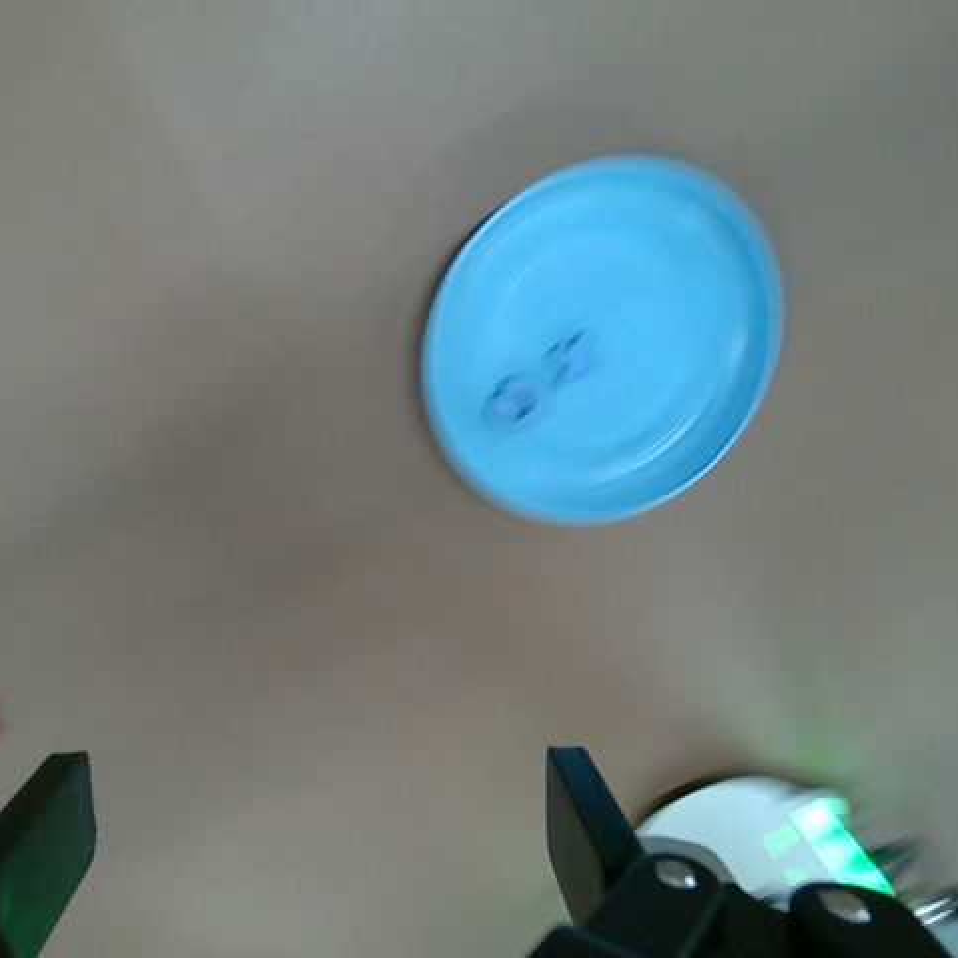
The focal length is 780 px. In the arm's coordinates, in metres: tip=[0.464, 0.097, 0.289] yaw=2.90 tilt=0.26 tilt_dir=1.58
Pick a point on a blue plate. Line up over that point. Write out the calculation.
Blue plate: pixel (727, 240)
Going straight down, the gripper lands at: (309, 403)
Gap right in the picture ≈ 0.226 m
Gap up in the picture ≈ 0.087 m
Picture right, in the arm's axes = (cos(yaw), sin(yaw)) = (cos(2.90), sin(2.90)) = (-0.971, 0.239)
Picture up, in the arm's axes = (-sin(yaw), cos(yaw)) = (-0.239, -0.971)
Move = gap right · picture right + gap up · picture up = 0.226 · (-0.971, 0.239) + 0.087 · (-0.239, -0.971) = (-0.240, -0.030) m
New position = tip + move = (0.464, 0.097) + (-0.240, -0.030) = (0.224, 0.067) m
Length of the move = √((-0.240)² + (-0.030)²) = 0.242 m
Lined up to begin with (within 0.02 m)? 0.242 ≥ 0.02, so no
